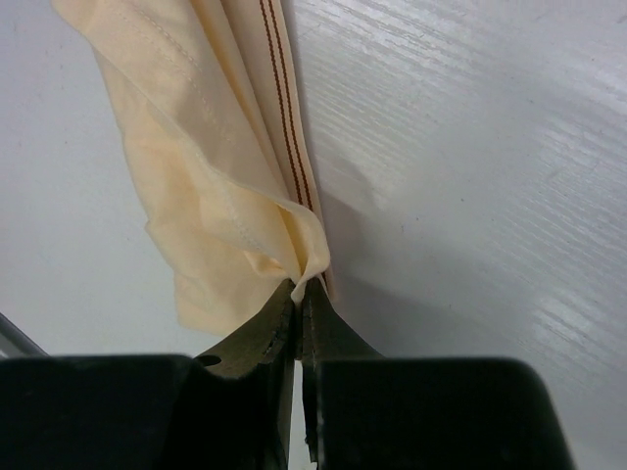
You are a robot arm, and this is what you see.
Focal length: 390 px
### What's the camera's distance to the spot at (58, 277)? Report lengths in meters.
0.229m

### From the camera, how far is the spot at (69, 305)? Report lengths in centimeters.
23.3cm

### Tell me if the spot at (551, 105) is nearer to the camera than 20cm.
Yes

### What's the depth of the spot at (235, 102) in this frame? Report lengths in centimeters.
13.5cm

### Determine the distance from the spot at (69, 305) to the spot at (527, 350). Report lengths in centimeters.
24.4cm

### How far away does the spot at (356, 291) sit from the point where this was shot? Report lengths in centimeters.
14.7cm

